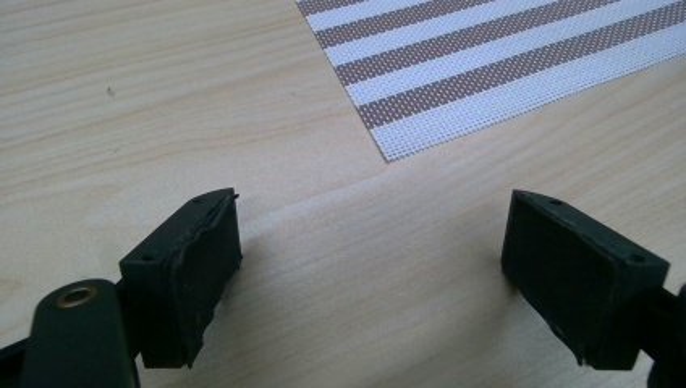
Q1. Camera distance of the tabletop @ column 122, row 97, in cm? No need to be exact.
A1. It's roughly 13 centimeters from the lens.

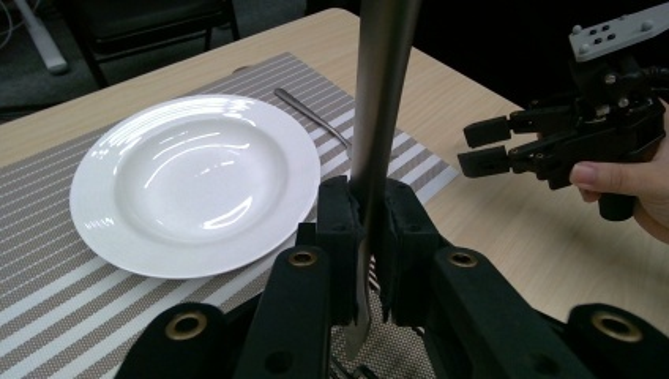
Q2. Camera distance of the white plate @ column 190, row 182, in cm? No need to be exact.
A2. It's roughly 33 centimeters from the lens.

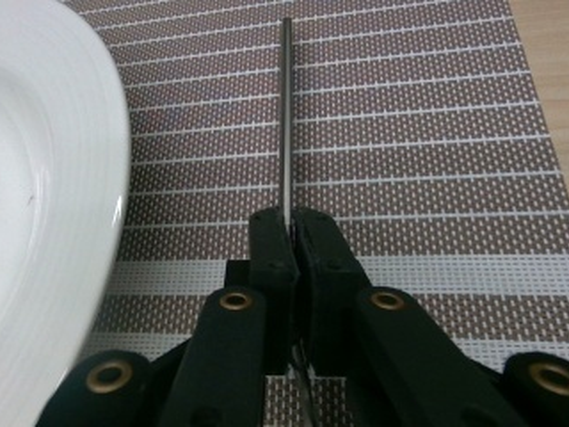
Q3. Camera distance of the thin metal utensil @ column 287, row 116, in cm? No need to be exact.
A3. It's roughly 13 centimeters from the lens.

